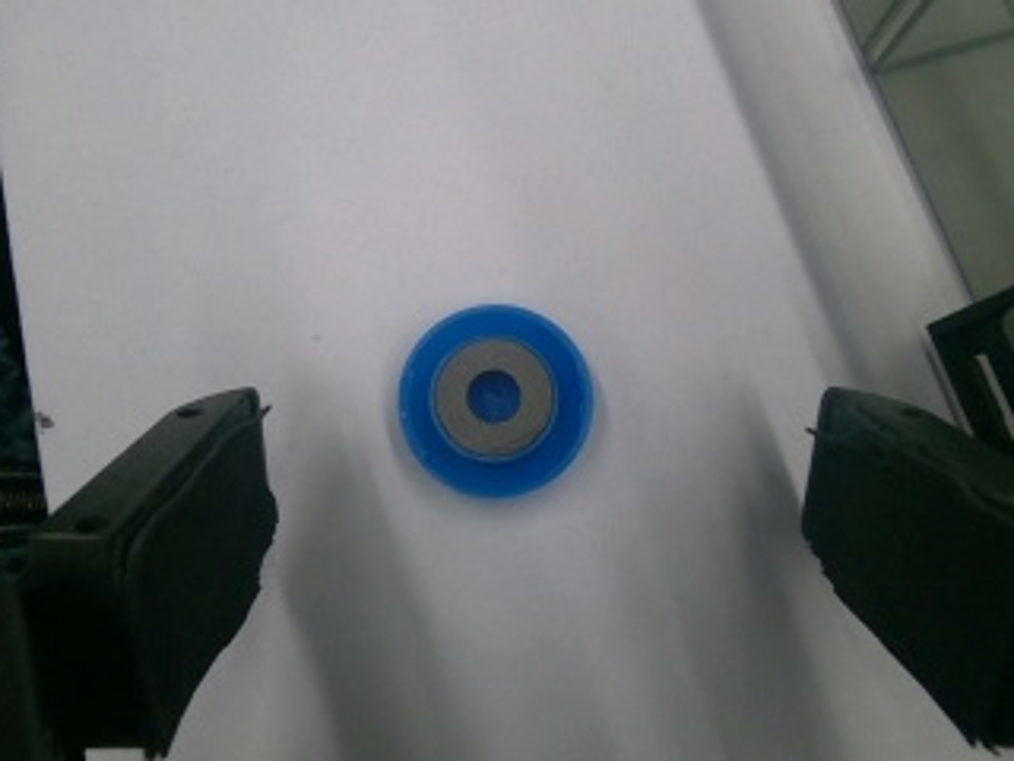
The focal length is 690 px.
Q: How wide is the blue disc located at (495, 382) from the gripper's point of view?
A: 2.8cm.
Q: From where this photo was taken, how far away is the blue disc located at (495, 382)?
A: 10.4cm.
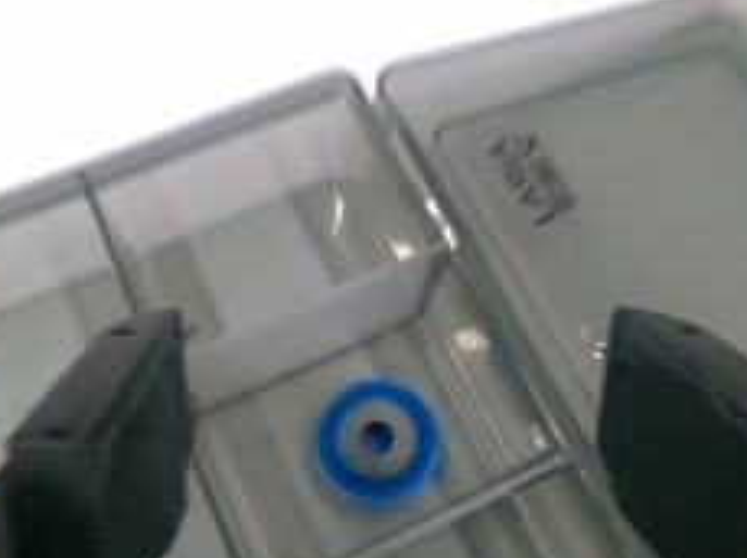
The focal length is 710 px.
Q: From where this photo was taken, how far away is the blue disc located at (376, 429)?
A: 16.9cm.
